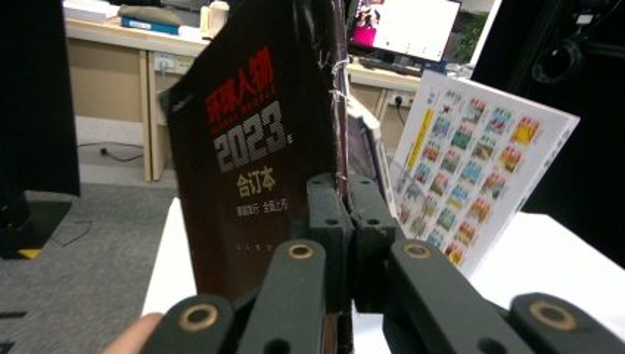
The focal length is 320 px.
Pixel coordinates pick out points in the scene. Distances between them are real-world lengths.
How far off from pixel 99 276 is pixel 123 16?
43.36 inches

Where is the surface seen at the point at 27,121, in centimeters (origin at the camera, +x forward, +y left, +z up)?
(105.2, 94.3, 18.6)

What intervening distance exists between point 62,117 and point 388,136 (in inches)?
60.38

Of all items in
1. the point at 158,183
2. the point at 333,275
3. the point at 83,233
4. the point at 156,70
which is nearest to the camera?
the point at 333,275

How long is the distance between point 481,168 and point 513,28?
1.333m

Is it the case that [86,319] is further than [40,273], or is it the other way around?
[40,273]

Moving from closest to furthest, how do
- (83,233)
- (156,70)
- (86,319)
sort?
(86,319), (83,233), (156,70)

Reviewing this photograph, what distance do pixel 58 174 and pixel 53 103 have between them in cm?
27.4

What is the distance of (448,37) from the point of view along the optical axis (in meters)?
1.955

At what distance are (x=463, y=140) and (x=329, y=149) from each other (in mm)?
360

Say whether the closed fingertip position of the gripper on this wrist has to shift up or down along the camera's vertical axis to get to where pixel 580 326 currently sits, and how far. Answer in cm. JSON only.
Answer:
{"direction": "down", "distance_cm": 1.7}

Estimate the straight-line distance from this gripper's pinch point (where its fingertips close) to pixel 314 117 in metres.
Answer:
0.034

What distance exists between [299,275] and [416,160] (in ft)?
1.465

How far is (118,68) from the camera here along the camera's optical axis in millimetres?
1402

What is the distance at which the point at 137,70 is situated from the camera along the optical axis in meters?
1.421

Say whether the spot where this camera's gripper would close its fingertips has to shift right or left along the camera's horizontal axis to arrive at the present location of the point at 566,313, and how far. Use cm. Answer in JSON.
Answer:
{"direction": "right", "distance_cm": 3.4}

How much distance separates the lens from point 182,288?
14.34 inches

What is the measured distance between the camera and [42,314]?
965 mm

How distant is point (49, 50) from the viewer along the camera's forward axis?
0.984 m

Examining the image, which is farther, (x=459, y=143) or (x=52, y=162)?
(x=52, y=162)

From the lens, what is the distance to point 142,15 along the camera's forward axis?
143.1 centimetres

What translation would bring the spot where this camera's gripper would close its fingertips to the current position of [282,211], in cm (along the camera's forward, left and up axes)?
(4.7, 2.4, -1.0)

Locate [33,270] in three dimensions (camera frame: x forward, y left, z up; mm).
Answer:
(1091, 958, -320)

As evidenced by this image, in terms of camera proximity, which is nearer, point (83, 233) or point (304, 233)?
point (304, 233)

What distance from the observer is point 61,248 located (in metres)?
1.195

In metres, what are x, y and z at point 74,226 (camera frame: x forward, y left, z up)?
(1.307, 0.978, -0.201)

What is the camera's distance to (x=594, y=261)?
592 millimetres
